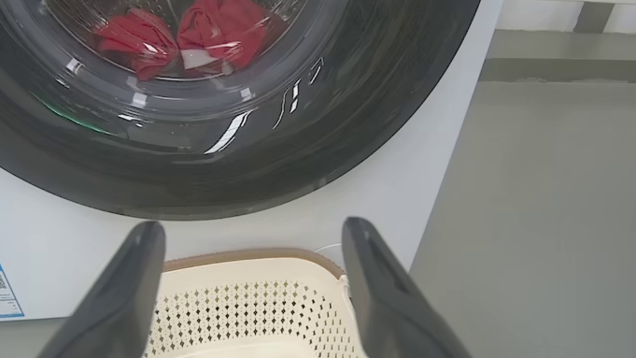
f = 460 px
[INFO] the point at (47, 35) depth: 38.8cm
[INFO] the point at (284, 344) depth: 61.8cm
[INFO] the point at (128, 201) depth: 43.5cm
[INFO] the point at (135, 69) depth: 48.1cm
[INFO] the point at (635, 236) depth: 93.1cm
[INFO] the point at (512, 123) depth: 126.9cm
